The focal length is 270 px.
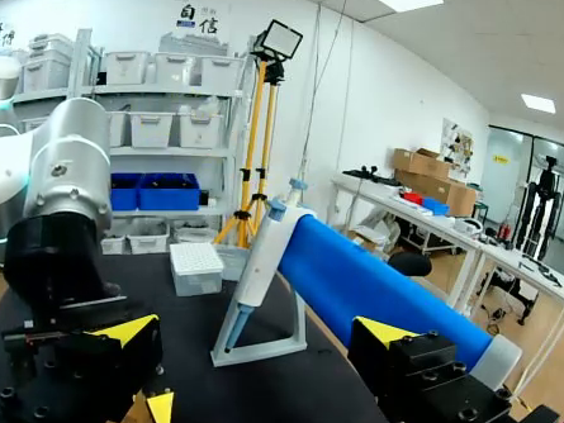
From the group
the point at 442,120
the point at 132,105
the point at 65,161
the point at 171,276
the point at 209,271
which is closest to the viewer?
the point at 65,161

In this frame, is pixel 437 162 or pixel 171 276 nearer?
pixel 171 276

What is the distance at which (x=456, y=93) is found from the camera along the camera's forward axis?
11.376 feet

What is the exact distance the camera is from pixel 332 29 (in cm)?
235.3

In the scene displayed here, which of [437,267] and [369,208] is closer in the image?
[437,267]

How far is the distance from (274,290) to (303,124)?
87.99 inches

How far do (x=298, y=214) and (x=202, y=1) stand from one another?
2.504m

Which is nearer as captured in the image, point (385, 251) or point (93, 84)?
point (93, 84)

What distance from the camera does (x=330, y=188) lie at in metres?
2.924

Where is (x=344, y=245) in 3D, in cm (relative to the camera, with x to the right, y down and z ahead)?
(5.3, 2.8, 22.2)

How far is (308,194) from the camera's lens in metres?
2.830

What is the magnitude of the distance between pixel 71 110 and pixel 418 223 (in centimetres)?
188.6

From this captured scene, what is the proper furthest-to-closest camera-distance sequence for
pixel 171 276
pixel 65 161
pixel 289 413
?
pixel 171 276 > pixel 289 413 > pixel 65 161

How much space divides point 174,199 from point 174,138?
16.30 inches

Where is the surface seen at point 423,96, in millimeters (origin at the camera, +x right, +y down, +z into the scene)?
(2032, -1632, 3158)

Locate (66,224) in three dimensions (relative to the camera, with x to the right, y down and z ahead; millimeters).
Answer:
(-130, 6, 124)

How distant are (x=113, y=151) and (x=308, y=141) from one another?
1.824 meters

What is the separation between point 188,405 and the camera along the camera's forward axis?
27.8 cm

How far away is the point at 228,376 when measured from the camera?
0.345 metres

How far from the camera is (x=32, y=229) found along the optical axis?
0.338 feet

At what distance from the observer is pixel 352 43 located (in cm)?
249.9

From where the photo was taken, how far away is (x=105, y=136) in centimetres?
26.1

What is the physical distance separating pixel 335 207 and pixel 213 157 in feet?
4.451
